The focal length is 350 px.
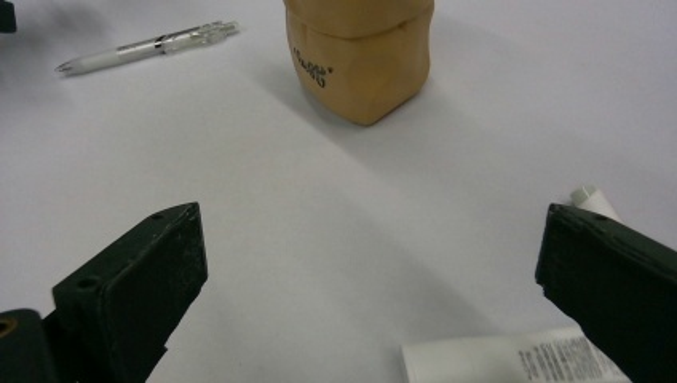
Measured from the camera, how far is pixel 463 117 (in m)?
0.20

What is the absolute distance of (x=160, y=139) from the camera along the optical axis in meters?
0.22

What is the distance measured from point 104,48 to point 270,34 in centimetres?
15.0

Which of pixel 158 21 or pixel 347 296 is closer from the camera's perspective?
pixel 347 296

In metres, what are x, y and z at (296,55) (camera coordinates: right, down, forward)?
(-0.024, -0.077, 0.195)

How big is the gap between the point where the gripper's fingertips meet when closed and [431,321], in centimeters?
6.3

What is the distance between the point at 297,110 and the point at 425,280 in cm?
12.9

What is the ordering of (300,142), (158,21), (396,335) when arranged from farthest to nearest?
(158,21) → (300,142) → (396,335)

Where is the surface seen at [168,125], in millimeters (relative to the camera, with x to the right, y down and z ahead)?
(-113, -44, 230)

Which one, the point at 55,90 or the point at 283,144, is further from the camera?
the point at 55,90

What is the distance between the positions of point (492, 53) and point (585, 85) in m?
0.06

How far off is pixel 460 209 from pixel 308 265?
7.7 centimetres

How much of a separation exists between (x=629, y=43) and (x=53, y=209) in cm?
36.1

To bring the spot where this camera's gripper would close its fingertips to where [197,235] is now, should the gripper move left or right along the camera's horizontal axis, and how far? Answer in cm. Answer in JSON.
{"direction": "left", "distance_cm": 4.4}

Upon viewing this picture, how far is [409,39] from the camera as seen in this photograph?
0.17 meters

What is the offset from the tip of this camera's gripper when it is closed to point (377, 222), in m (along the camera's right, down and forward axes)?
(0.010, 0.009, 0.057)

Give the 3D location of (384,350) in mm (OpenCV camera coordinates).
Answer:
(18, 64, 138)

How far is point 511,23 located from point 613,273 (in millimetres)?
224

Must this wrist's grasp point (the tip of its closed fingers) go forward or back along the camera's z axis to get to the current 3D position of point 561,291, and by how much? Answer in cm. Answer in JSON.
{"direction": "back", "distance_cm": 3.2}

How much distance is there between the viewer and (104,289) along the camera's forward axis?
5.7cm

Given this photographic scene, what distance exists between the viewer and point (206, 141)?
0.22m

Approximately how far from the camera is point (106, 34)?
0.31 metres

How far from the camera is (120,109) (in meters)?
0.25

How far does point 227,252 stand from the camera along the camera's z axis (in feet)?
0.56

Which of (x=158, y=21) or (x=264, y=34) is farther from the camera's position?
(x=158, y=21)

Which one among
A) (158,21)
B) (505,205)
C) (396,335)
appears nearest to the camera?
(396,335)

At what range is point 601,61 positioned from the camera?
206 millimetres
